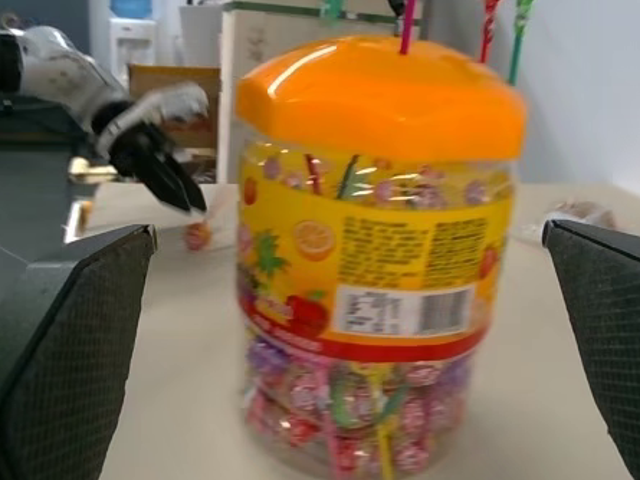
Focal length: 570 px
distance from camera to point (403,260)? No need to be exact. 24 cm or so.
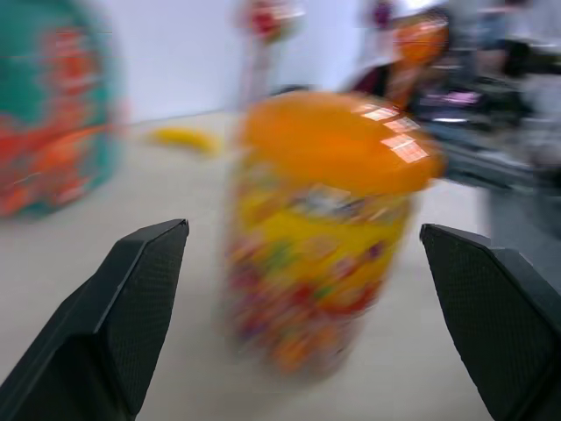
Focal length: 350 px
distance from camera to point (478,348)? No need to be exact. 7 cm or so.
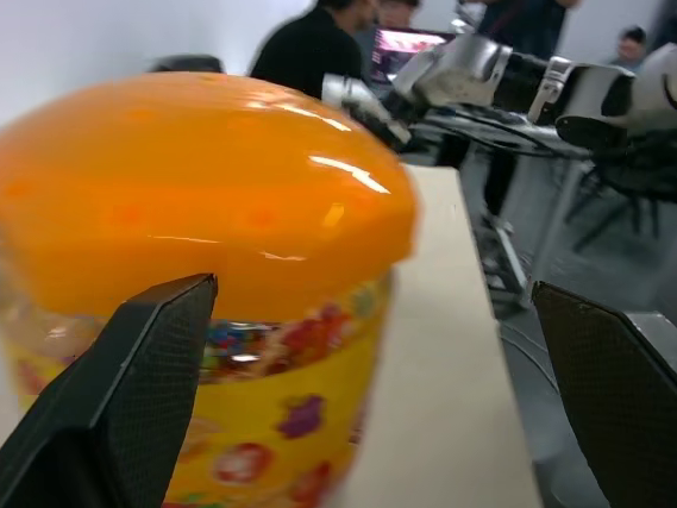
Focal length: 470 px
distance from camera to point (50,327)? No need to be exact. 11 cm or so.
